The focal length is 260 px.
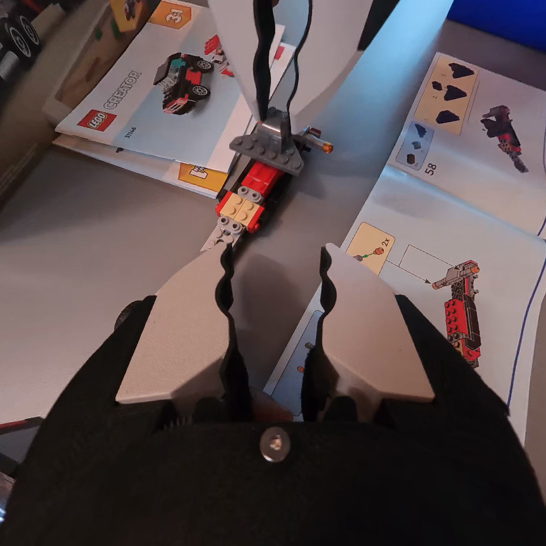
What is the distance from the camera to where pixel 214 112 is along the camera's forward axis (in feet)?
0.684

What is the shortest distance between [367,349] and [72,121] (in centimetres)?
24.8

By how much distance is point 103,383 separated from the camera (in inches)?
2.60

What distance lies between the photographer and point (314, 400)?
0.138m

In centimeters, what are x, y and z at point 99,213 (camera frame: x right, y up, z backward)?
(-11.3, 4.0, -17.1)

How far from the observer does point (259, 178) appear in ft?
0.546

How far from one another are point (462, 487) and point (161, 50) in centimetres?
33.1

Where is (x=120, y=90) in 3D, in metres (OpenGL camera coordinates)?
(-0.123, 0.149, -0.209)

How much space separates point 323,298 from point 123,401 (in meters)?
0.074

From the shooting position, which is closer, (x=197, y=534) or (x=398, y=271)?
(x=197, y=534)

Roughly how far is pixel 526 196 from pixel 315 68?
198 mm

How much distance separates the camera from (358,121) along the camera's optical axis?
21.8cm

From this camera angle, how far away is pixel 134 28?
231 millimetres

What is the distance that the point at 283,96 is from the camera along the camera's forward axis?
0.737 ft

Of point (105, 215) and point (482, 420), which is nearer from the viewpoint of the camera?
point (482, 420)

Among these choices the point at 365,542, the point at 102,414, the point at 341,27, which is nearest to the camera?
the point at 365,542

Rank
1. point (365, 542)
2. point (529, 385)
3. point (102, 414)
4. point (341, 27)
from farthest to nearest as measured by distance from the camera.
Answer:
point (529, 385), point (341, 27), point (102, 414), point (365, 542)

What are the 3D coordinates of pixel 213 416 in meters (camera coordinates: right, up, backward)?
(-0.013, -0.031, -0.058)

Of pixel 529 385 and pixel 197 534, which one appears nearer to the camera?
pixel 197 534

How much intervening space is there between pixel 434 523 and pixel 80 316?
0.557 feet

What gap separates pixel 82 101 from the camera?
0.201 m

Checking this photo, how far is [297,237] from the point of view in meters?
0.174

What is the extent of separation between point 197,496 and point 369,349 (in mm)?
51
